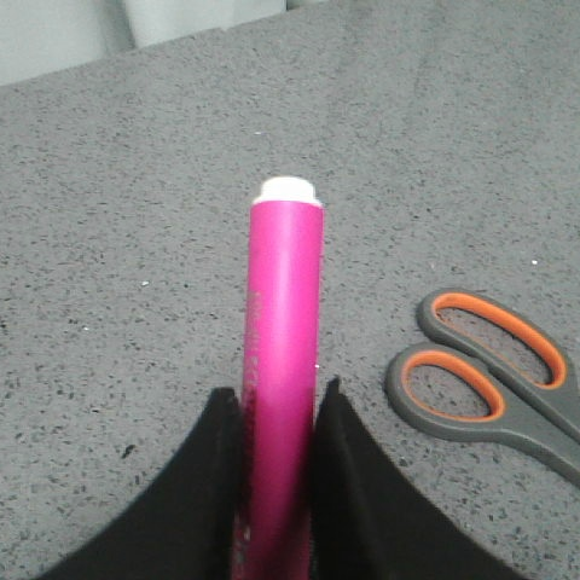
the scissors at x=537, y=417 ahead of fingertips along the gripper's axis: 11.2 centimeters
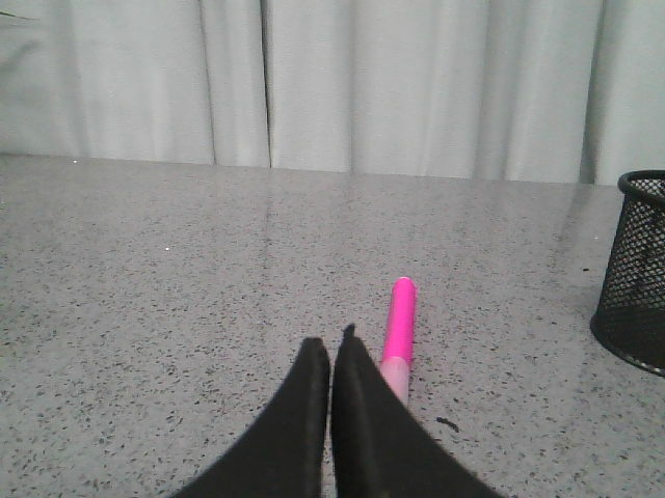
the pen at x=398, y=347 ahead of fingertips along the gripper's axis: 13.6 centimeters
